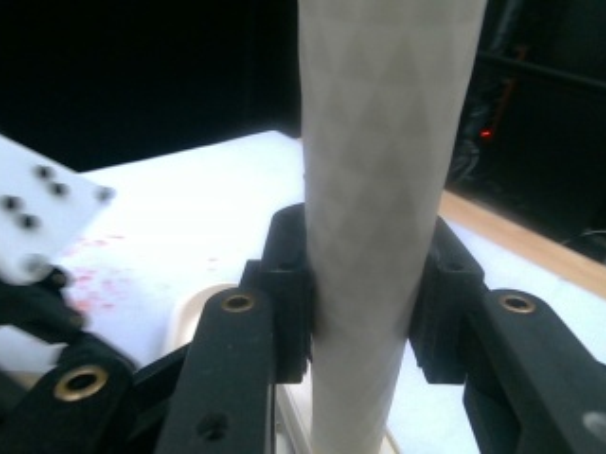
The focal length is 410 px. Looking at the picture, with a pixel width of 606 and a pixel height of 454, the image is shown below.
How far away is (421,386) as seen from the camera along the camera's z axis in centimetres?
24.8

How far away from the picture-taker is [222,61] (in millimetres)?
1204

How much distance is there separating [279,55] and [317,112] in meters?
1.399

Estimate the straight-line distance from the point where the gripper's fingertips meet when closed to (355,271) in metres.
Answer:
0.039

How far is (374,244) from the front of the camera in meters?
0.070

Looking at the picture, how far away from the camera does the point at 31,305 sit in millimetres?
183

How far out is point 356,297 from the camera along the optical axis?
0.252 ft

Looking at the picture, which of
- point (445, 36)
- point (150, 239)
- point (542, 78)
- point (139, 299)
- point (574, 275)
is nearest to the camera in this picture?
point (445, 36)

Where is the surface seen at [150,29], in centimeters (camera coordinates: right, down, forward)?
(-37.2, -48.5, 101.7)

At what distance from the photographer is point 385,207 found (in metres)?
0.065

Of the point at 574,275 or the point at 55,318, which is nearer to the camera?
the point at 55,318

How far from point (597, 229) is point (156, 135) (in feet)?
5.092

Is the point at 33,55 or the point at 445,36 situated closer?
the point at 445,36

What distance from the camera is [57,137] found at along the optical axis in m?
0.976

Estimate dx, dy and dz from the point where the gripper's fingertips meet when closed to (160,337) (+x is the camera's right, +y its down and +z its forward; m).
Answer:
(-0.102, 0.062, 0.146)

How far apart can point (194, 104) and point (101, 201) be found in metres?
1.115

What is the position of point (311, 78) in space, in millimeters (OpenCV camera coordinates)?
(1, -22, 60)

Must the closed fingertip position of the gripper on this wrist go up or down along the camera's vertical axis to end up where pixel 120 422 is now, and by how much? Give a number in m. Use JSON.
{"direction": "down", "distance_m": 0.020}

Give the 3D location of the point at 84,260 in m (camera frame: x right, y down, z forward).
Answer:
(-0.162, 0.025, 0.311)

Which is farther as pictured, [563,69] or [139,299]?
[563,69]

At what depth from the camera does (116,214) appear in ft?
1.197

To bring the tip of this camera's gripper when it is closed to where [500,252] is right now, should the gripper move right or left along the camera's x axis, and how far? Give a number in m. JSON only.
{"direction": "right", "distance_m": 0.173}

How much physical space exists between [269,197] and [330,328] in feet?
1.124

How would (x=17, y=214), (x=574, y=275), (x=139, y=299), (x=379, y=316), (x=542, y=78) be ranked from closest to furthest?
(x=379, y=316) < (x=17, y=214) < (x=139, y=299) < (x=574, y=275) < (x=542, y=78)

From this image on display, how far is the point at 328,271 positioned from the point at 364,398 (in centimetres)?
3.7

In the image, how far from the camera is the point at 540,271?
1.187 feet

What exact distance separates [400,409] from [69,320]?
0.180 metres
